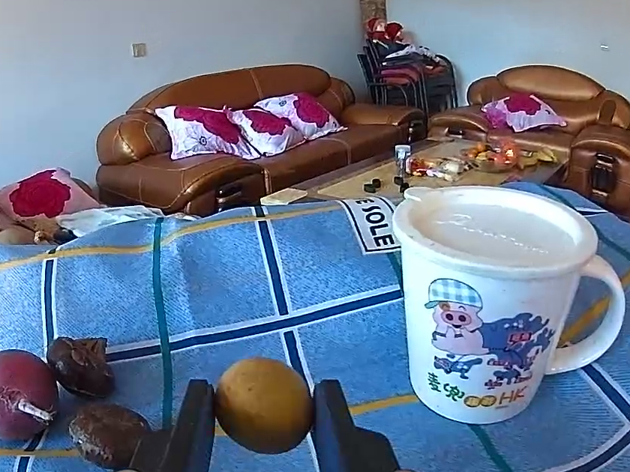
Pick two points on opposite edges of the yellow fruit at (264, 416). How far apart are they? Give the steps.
Physical span: about 2.5 cm
Edge pixels: (264, 357), (264, 452)
Span in the image = 452 - 357 = 95 px
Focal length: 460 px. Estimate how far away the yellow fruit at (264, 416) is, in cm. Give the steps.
Depth = focal length * physical span / span in the image = 460 * 2.5 / 95 = 12.1 cm
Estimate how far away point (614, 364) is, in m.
0.19
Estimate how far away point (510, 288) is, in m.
0.16
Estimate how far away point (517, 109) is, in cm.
266.4
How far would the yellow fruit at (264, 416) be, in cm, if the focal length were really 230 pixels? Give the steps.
Depth = focal length * physical span / span in the image = 230 * 2.5 / 95 = 6.1 cm
